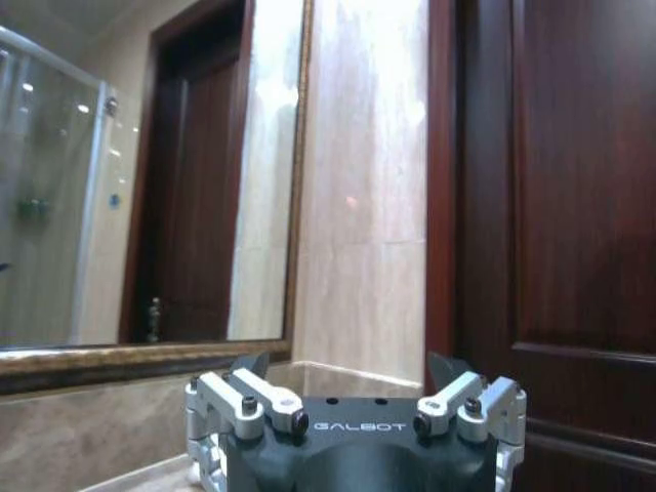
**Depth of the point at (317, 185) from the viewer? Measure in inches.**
~43.6 inches

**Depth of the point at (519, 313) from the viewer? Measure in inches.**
~33.0 inches

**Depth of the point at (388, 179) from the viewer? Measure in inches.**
~38.3 inches

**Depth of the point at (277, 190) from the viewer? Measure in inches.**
~46.7 inches

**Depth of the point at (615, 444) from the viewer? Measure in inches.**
~27.9 inches

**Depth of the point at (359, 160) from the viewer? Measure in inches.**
~40.7 inches

